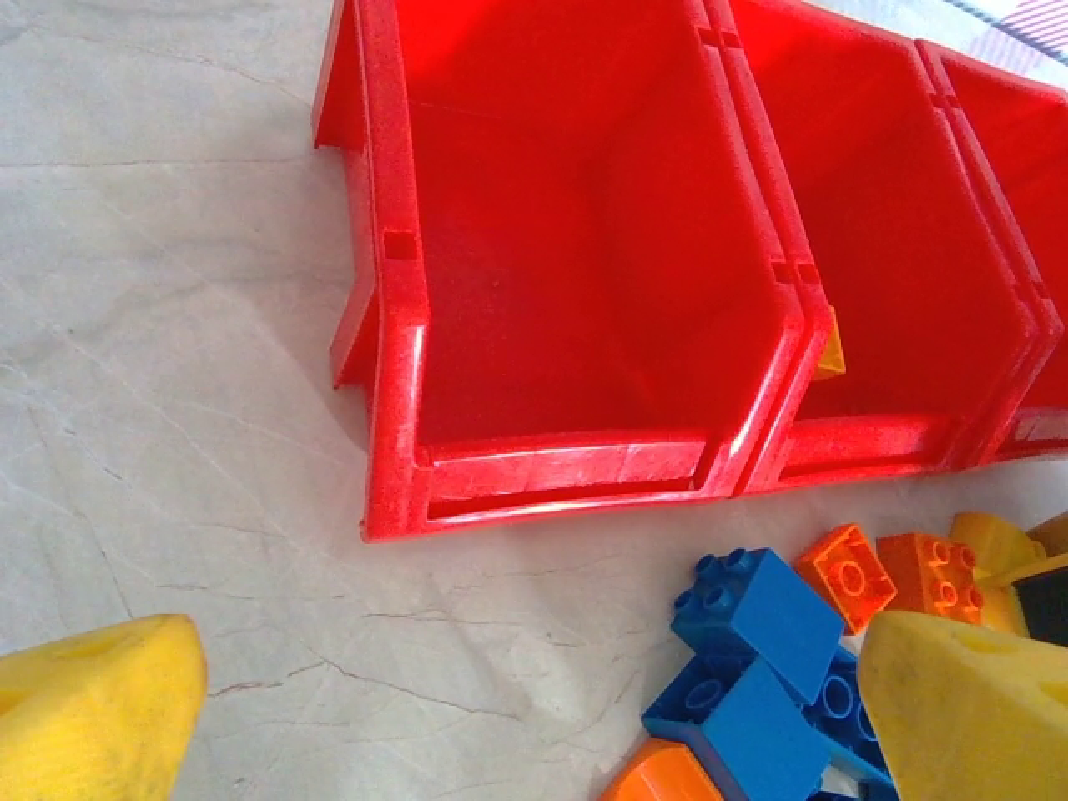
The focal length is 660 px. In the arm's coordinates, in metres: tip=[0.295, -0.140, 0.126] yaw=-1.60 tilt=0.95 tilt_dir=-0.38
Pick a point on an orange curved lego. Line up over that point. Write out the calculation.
Orange curved lego: pixel (661, 771)
Going straight down, the gripper lands at: (362, 671)
Offset right in the image: about 0.088 m
Offset up in the image: about -0.028 m
Image right, in the arm's axes = (cos(yaw), sin(yaw)) = (cos(-1.60), sin(-1.60)) = (-0.029, -1.000)
Image up, in the arm's axes = (-sin(yaw), cos(yaw)) = (1.000, -0.029)
Move = offset right * image right + offset up * image up = 0.088 * (-0.029, -1.000) + (-0.028) * (1.000, -0.029) = (-0.031, -0.087) m
Goal = tip + move = (0.295, -0.140) + (-0.031, -0.087) = (0.264, -0.227) m
Distance to move = sqrt((-0.031)^2 + (-0.087)^2) = 0.092 m
Lined up before the move (within 0.02 m)? 0.092 >= 0.02, so no
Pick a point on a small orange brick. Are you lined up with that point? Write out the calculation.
Small orange brick: pixel (928, 568)
Going straight down, the gripper lands at: (362, 671)
Offset right in the image: about 0.218 m
Offset up in the image: about 0.037 m
Image right, in the arm's axes = (cos(yaw), sin(yaw)) = (cos(-1.60), sin(-1.60)) = (-0.029, -1.000)
Image up, in the arm's axes = (-sin(yaw), cos(yaw)) = (1.000, -0.029)
Move = offset right * image right + offset up * image up = 0.218 * (-0.029, -1.000) + 0.037 * (1.000, -0.029) = (0.031, -0.219) m
Goal = tip + move = (0.295, -0.140) + (0.031, -0.219) = (0.326, -0.359) m
Distance to move = sqrt(0.031^2 + (-0.219)^2) = 0.221 m
Lined up (within 0.02 m)? 0.221 >= 0.02, so no
